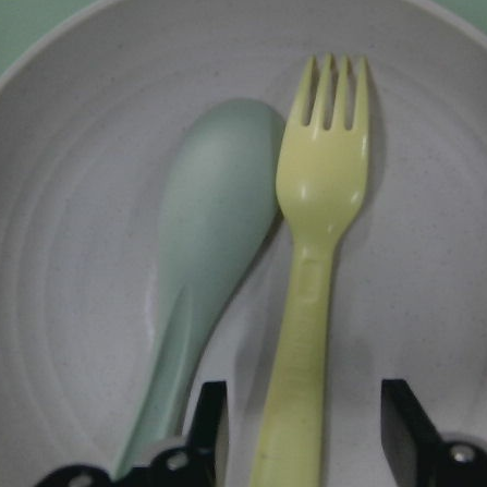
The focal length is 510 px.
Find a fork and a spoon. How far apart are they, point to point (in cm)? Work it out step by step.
Fork: pixel (323, 160), depth: about 14.3 cm
Spoon: pixel (218, 208), depth: about 14.4 cm
Offset in the image plane: about 3.2 cm
Depth offset = 14.4 - 14.3 = 0.1 cm
Distance = sqrt(offset in the image plane^2 + depth offset^2) = sqrt(3.2^2 + 0.1^2) = 3.2 cm
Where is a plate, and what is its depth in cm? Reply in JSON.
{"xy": [473, 290], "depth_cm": 15.1}
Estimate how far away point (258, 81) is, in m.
0.15
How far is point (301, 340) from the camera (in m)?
0.15
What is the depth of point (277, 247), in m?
0.16
